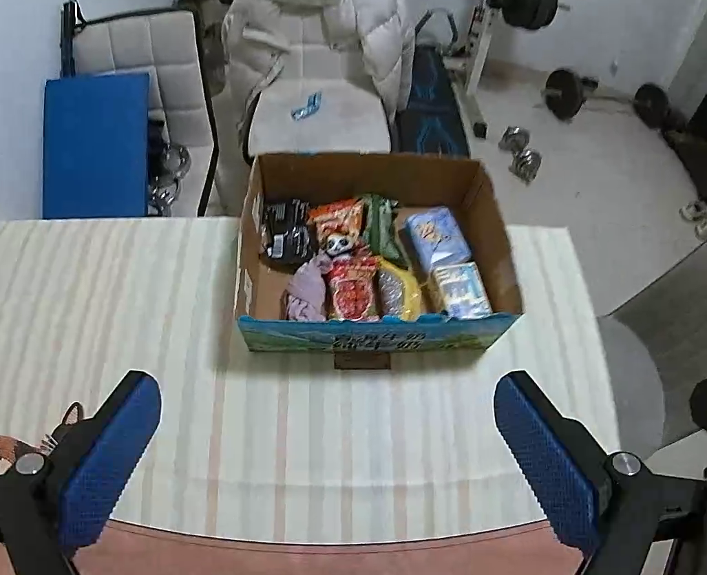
the surface at column 650, row 93 range from camera - 2.0m
the surface at column 543, row 344 depth from viewpoint - 0.6m
3D distance between the surface at column 543, row 344 and the surface at column 626, row 45 - 2.4m
